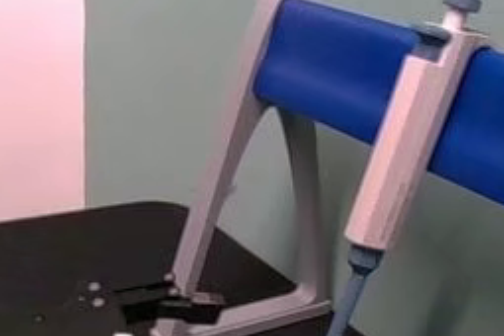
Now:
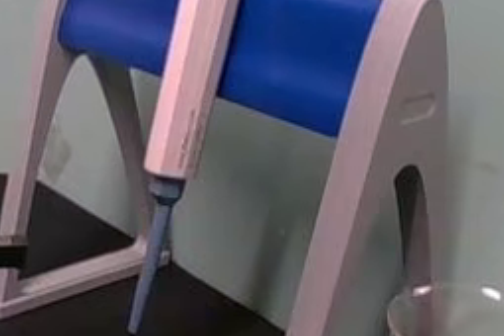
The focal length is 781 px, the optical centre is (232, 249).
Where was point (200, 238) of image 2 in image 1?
[365, 292]
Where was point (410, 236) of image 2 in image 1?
out of view
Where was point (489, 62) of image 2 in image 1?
out of view
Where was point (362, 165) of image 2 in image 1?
out of view
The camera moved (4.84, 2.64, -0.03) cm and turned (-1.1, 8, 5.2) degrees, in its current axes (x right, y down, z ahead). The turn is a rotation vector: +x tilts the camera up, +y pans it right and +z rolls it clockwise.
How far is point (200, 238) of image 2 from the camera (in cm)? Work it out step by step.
Match in image 1: (365, 292)
Lens distortion: small
Corrected for the turn = (365, 292) rotated by (1.1, -8, -5.2) degrees = (257, 269)
Parallax in x = 257 - 200 = 57 px
Pixels from centre = 257 - 232 = 25 px
Depth = (focal length * move right - pixels from centre * move ahead) / parallax = (781 * 4.84 - 25 * (-0.03)) / 57 = (3780.04 - (-0.75)) / 57 = 3780.79 / 57 = 66.3 cm
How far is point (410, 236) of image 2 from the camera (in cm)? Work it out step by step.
Match in image 1: out of view, so can't triangulate
Depth: about 42.8 cm
